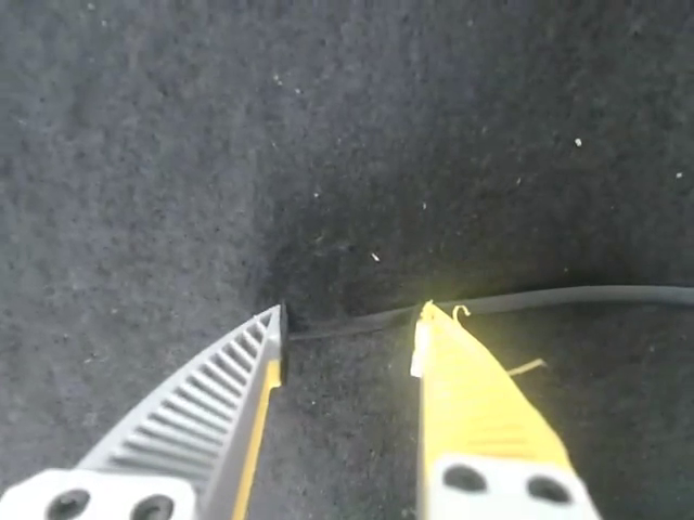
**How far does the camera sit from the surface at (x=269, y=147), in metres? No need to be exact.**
0.11 m

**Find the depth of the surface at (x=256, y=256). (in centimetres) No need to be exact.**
12 cm

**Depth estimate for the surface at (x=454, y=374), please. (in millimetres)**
98 mm

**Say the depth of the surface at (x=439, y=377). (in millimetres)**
97 mm

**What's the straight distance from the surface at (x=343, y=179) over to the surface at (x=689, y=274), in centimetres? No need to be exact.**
9 cm

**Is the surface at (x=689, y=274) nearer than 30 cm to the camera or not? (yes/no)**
Yes

